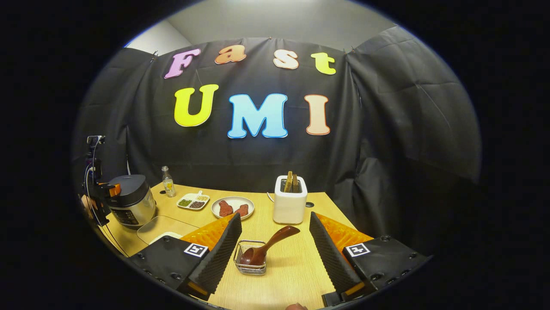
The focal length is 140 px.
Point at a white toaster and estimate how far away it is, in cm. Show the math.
Position in the image: (290, 202)
Endpoints: (274, 199), (306, 200)
Apparent size = sqrt((306 - 274)^2 + (200 - 199)^2) = 32 px
Actual size: about 11.4 cm
Distance from the camera = focal length * actual size / apparent size = 140 * 11.4 / 32 = 49.9 cm
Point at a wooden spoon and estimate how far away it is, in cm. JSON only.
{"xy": [268, 246], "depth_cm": 24.0}
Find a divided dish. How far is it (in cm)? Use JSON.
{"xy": [193, 202], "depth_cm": 57.6}
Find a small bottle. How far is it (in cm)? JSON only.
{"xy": [166, 181], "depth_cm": 56.4}
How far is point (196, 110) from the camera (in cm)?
72.3
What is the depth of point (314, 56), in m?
0.756
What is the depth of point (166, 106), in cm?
66.0
